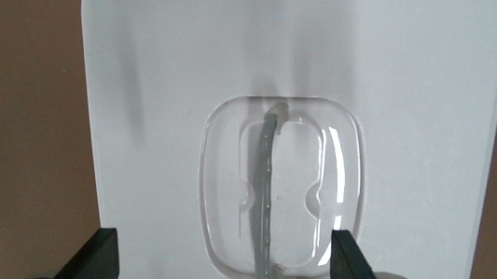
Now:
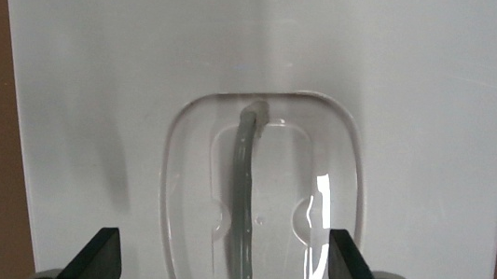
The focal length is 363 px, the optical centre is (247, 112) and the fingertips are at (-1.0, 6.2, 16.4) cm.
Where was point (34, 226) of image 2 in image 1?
[101, 192]
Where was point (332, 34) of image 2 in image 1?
[342, 50]
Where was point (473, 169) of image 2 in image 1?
[459, 163]
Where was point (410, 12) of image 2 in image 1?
[409, 34]
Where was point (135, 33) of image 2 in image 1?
[181, 47]
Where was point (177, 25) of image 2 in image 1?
[215, 41]
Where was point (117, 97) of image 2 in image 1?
[166, 97]
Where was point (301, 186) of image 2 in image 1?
[313, 171]
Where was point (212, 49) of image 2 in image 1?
[243, 61]
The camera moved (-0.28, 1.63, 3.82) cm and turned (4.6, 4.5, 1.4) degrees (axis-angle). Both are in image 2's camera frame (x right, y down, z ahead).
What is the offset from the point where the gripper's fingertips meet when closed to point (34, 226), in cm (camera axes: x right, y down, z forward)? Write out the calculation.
Match in image 1: (101, 192)
Lens distortion: small
With the camera's turn undone = (101, 192) rotated by (-4.6, -4.5, -1.4) degrees = (66, 231)
Shift in x = 66 - 34 = 32 px
Pixels from centre = 66 - 247 = -181 px
Depth = (focal length × move right - pixels from centre × move ahead) / shift = (363 × (-0.28) - (-181) × 3.82) / 32 = (-101.64 - (-691.42)) / 32 = 589.78 / 32 = 18.4 cm
Right of the camera ≈ -10.9 cm
Down from the camera ≈ 5.9 cm
From the fingertips = (right, down, depth) - fingertips = (-10.9, 5.9, 18.4) - (-1.0, 6.2, 16.4) = (-9.9, -0.3, 2.0) cm
Would closing now pinch that exact spot? no
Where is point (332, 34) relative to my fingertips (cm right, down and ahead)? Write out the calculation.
Match in image 1: (342, 50)
Lens distortion: small
With the camera's turn undone = (342, 50) rotated by (-4.6, -4.5, -1.4) degrees = (310, 79)
Shift in y = 79 - 34 = 45 px
Pixels from centre = 79 - 112 = -33 px
Depth = (focal length × move down - pixels from centre × move ahead) / shift = (363 × 1.63 - (-33) × 3.82) / 45 = (591.69 - (-126.06)) / 45 = 717.75 / 45 = 15.9 cm
Right of the camera = (x - centre x) × depth / focal length = (332 - 247) × 15.9 / 363 = 3.7 cm
Down from the camera = (y - centre y) × depth / focal length = (34 - 112) × 15.9 / 363 = -3.4 cm
From the fingertips = (right, down, depth) - fingertips = (3.7, -3.4, 15.9) - (-1.0, 6.2, 16.4) = (4.7, -9.6, -0.5) cm
Would closing now pinch that exact spot? no
